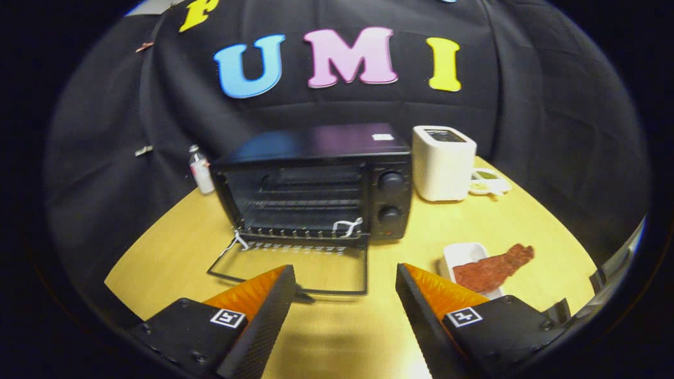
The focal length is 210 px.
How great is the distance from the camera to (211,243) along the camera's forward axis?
38.5 cm

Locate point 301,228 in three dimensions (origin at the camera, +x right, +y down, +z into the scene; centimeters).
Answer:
(-6.3, 7.8, 35.4)

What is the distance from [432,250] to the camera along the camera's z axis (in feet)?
1.025

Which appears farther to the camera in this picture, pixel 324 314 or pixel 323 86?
pixel 323 86

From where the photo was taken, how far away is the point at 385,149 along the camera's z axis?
289 millimetres

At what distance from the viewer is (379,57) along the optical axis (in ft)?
2.176

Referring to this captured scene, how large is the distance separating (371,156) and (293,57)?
710 mm

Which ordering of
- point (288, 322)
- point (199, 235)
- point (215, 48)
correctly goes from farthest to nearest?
point (215, 48), point (199, 235), point (288, 322)

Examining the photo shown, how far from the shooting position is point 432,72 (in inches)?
26.94

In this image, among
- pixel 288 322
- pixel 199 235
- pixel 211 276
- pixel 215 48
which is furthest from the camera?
pixel 215 48

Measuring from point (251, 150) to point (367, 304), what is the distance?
33.9 cm

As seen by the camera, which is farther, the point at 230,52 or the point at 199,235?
the point at 230,52

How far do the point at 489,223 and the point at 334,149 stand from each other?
35.6 cm

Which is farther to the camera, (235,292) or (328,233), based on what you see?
(328,233)

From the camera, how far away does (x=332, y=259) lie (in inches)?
12.87

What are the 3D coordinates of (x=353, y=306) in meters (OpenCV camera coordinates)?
(0.021, 0.183, 0.244)

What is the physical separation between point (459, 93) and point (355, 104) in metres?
0.490

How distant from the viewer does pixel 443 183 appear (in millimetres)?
421

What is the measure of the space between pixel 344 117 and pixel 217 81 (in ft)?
1.996

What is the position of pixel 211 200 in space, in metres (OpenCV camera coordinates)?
(-0.392, 0.043, 0.566)

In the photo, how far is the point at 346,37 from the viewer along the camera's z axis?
24.40 inches

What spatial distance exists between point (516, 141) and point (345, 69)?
88.7 centimetres

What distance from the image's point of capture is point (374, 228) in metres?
0.334
